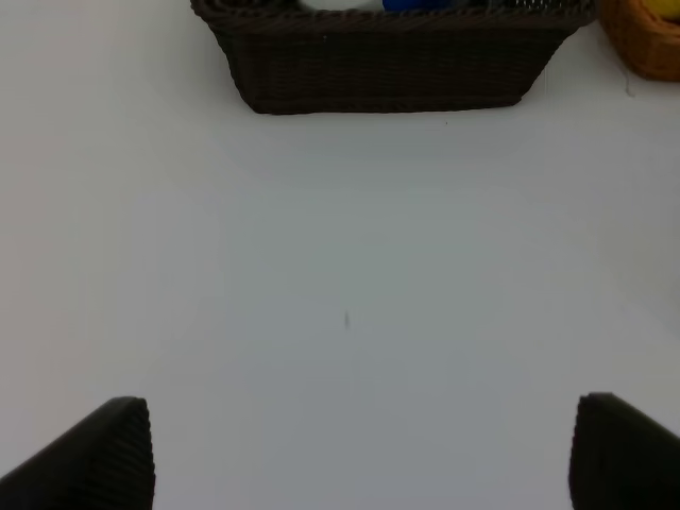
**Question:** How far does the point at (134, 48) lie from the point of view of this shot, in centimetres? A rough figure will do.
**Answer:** 57 cm

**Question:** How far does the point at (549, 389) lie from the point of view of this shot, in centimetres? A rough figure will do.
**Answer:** 41 cm

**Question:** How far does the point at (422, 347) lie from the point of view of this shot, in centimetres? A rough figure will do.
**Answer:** 42 cm

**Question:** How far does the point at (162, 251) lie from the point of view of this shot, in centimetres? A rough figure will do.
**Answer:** 45 cm

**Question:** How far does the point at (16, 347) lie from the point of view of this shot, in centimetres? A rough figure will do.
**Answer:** 40 cm

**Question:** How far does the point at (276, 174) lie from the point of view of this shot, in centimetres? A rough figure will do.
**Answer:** 50 cm

